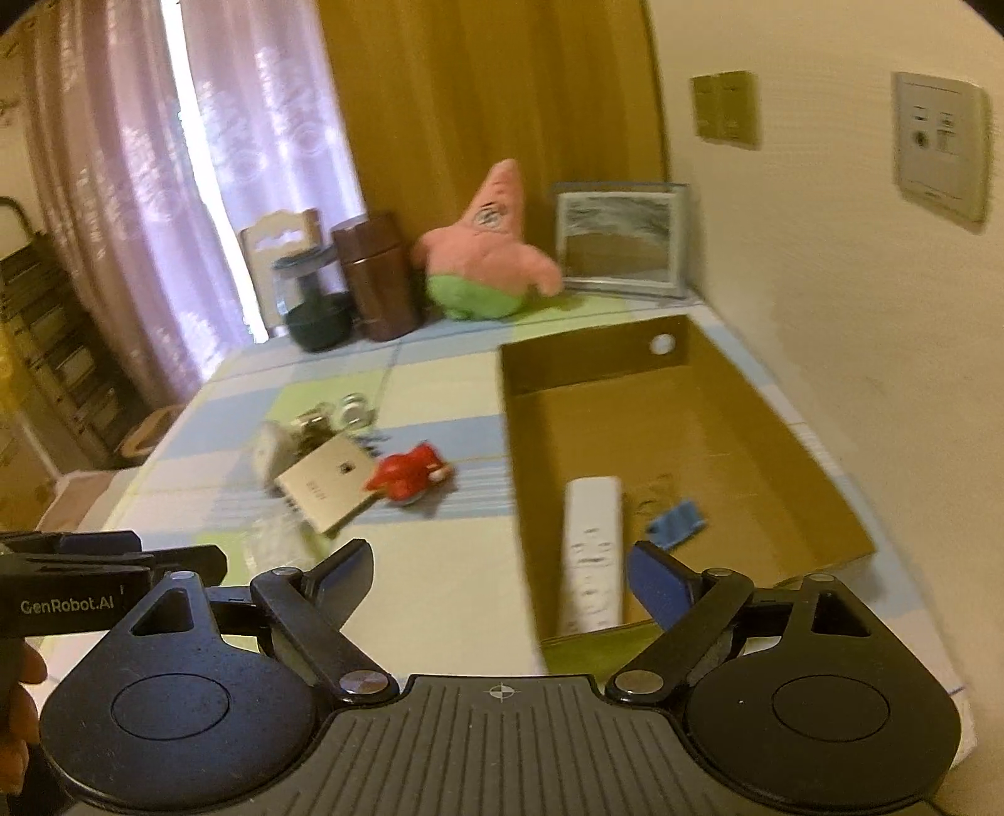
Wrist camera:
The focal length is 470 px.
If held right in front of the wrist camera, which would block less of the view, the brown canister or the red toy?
the red toy
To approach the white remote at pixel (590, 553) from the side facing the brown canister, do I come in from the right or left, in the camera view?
left
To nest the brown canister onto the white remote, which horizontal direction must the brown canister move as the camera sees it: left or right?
right
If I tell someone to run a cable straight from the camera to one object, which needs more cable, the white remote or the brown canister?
the brown canister
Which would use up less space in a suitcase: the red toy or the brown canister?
the red toy
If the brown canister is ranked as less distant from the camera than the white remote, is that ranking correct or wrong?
wrong
